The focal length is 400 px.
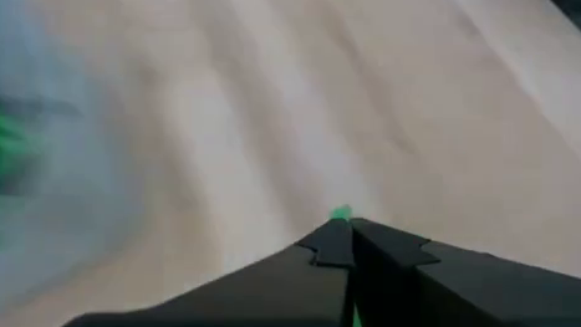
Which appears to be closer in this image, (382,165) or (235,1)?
(382,165)

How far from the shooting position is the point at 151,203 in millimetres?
184

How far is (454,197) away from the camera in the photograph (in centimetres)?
16.3

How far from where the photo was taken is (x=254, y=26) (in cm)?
20.4

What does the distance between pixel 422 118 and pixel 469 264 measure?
12.1cm

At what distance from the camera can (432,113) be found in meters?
0.175

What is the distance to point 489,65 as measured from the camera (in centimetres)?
17.8

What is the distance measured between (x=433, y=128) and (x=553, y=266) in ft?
0.233

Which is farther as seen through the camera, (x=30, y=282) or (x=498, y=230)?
(x=30, y=282)

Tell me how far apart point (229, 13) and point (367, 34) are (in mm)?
72

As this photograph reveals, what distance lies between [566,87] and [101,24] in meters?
0.232

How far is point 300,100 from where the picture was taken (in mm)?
188

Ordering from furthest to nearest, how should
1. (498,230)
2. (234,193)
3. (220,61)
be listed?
(220,61) > (234,193) > (498,230)

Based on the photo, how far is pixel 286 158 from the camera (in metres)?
0.180

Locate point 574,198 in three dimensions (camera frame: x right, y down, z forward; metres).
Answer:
(0.114, 0.014, 0.155)

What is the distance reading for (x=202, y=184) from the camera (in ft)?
0.600

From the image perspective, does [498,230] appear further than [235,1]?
No

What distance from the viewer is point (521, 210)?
0.516ft

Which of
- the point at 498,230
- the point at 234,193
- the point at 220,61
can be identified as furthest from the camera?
the point at 220,61

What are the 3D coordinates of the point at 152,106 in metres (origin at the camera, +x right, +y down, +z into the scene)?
(-0.067, -0.028, 0.200)

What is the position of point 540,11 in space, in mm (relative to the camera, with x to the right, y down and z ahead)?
(117, -71, 182)

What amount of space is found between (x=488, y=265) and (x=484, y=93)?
13.3cm

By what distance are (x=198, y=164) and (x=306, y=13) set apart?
93 mm
